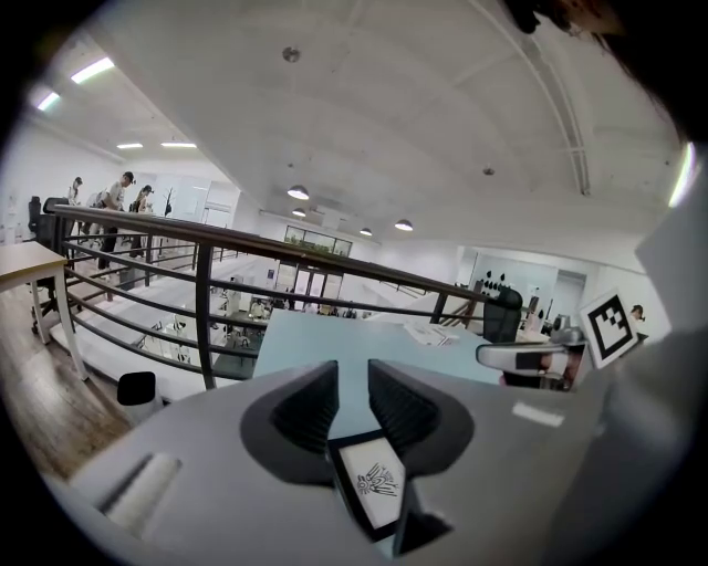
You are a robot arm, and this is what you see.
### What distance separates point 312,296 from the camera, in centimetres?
79.2 centimetres

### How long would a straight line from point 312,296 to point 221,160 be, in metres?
3.476 metres

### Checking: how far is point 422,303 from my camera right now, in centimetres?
286.6 centimetres

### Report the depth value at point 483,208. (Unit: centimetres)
338.6 centimetres

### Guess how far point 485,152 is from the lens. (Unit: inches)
83.8 inches

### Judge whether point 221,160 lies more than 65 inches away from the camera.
yep

